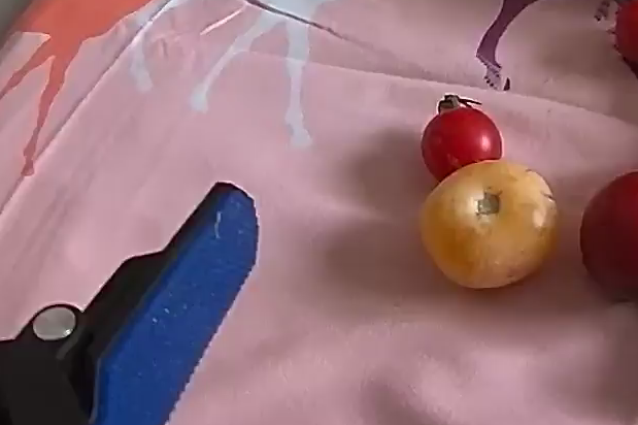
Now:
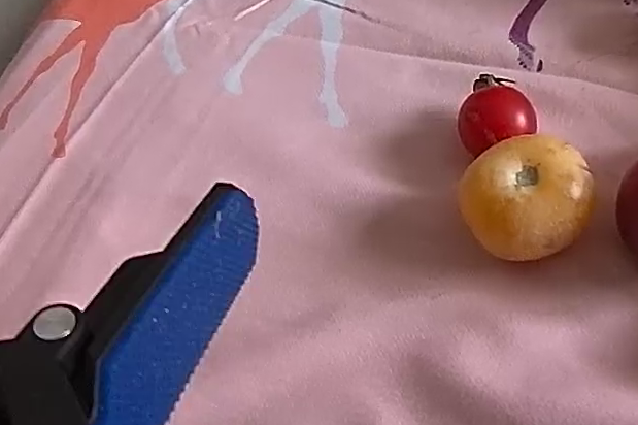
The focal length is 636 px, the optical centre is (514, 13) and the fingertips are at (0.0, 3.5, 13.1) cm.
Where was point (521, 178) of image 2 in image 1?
[483, 206]
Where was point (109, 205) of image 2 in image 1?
[76, 226]
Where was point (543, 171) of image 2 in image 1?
[505, 199]
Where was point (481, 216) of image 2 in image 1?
[442, 244]
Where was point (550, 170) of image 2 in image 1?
[512, 198]
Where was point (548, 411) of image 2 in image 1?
out of view
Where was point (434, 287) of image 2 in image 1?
[396, 314]
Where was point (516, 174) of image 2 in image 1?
[478, 202]
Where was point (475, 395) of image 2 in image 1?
out of view
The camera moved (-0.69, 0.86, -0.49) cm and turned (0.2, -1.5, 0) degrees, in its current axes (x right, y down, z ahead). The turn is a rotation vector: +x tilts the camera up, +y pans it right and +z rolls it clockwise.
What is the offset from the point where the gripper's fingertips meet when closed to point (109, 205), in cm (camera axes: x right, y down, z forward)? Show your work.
Match in image 1: (76, 226)
Lens distortion: too large to triangulate
Depth by eye ≈ 20.4 cm
Right of the camera ≈ -15.9 cm
Down from the camera ≈ 7.5 cm
Offset = (right, down, depth) - fingertips = (-15.9, 7.5, 20.4) - (0.0, 3.5, 13.1) = (-15.9, 4.0, 7.3) cm
Between the fingers? no
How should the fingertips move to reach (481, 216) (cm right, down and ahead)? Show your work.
Match in image 1: (442, 244)
Lens distortion: too large to triangulate
Depth by eye ≈ 18.8 cm
Right of the camera ≈ -1.0 cm
Down from the camera ≈ 6.2 cm
Offset = (right, down, depth) - fingertips = (-1.0, 6.2, 18.8) - (0.0, 3.5, 13.1) = (-1.0, 2.7, 5.7) cm
Between the fingers? no
